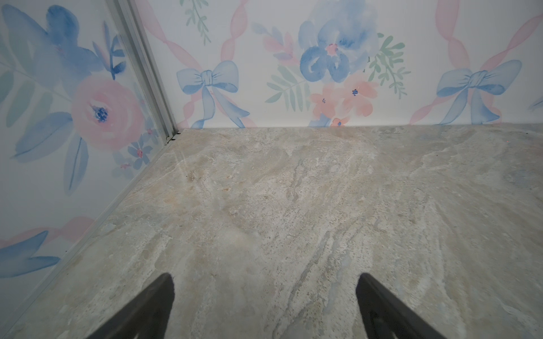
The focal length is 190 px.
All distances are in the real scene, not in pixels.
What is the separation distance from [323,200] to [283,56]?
0.989ft

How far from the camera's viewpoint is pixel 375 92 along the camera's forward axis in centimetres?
42.5

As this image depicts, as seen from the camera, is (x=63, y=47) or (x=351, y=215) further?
(x=63, y=47)

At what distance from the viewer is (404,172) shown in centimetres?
30.2

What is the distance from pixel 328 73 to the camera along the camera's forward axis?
1.344 ft

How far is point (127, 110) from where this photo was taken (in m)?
0.39

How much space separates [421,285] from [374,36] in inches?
15.82

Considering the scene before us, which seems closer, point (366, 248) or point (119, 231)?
point (366, 248)

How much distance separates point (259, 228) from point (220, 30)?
0.37 metres

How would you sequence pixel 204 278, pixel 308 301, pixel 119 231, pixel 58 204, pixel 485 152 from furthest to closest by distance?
pixel 485 152 → pixel 58 204 → pixel 119 231 → pixel 204 278 → pixel 308 301

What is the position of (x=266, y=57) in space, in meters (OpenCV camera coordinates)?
(-0.002, -0.230, 0.403)

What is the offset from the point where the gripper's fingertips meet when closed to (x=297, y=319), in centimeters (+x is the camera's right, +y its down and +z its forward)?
(2.7, 6.7, 7.0)

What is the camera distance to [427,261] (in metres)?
0.20

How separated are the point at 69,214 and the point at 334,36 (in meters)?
0.54

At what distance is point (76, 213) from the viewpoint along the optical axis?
29.2 centimetres

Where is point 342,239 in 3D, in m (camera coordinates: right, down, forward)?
(0.087, 0.072, 0.220)

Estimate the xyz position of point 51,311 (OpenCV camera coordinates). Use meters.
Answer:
(-0.205, 0.122, 0.179)

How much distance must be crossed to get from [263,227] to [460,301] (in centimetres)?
19.4

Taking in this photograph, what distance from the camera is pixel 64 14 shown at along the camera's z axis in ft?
0.91

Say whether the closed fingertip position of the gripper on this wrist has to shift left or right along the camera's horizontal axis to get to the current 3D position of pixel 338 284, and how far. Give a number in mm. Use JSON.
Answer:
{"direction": "right", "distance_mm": 69}

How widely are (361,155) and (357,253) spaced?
194 millimetres

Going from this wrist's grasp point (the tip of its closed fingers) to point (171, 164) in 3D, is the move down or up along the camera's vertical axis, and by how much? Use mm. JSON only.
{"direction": "up", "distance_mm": 67}

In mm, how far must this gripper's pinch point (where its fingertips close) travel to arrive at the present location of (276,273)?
111

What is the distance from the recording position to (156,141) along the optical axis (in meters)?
0.47

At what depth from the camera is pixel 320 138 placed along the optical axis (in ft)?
1.30

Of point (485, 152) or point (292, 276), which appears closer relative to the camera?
point (292, 276)

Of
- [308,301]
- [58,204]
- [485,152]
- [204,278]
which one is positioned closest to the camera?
[308,301]
